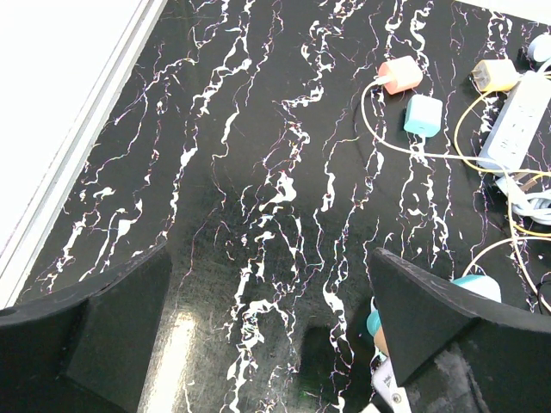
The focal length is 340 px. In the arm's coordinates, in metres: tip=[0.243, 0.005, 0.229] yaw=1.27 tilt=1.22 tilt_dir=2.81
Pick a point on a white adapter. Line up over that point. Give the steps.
White adapter: at (508, 142)
Where the gripper would land: (255, 300)
Gap right in the image ≈ 0.318 m
Gap up in the image ≈ 0.198 m
Image right, in the arm's axes = (cos(yaw), sin(yaw)) = (cos(1.27), sin(1.27)) = (0.296, 0.955)
Image up, in the arm's axes = (-sin(yaw), cos(yaw)) = (-0.955, 0.296)
Move = gap right · image right + gap up · image up = 0.318 · (0.296, 0.955) + 0.198 · (-0.955, 0.296) = (-0.095, 0.362) m
Goal = tip + move = (0.243, 0.005) + (-0.095, 0.362) = (0.148, 0.367) m
Distance to move = √((-0.095)² + 0.362²) = 0.374 m
Lined up before moving (within 0.02 m)? 0.374 ≥ 0.02, so no
